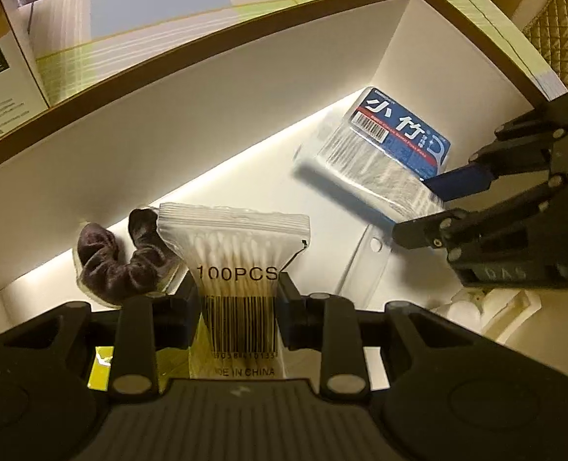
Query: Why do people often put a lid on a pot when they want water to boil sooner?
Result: The lid traps heat and steam, so the water warms up faster.
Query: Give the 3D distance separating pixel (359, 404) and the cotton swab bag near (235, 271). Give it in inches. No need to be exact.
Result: 4 inches
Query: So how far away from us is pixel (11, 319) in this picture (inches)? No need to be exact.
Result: 7 inches
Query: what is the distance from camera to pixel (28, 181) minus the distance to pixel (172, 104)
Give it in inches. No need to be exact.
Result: -1 inch
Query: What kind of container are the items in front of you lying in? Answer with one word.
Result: Drawer
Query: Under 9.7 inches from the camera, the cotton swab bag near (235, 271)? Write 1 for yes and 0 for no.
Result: 1
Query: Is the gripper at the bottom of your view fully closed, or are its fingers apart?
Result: Its fingers are apart, with a gap between them.
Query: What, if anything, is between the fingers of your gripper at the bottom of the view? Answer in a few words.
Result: A clear bag of cotton swabs
